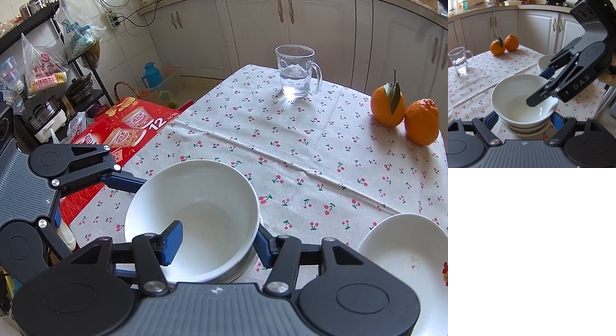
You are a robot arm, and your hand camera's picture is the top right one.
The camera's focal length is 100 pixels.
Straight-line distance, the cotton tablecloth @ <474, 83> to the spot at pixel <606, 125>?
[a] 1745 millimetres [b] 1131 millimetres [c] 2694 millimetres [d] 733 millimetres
b
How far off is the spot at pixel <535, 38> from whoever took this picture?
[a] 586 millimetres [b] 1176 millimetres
b
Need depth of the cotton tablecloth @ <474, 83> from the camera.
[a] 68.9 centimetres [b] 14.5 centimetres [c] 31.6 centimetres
c
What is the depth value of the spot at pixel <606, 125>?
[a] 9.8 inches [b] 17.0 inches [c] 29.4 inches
c
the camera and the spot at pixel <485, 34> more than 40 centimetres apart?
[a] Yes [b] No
a
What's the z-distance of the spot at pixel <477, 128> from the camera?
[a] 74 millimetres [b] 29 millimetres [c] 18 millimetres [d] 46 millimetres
a
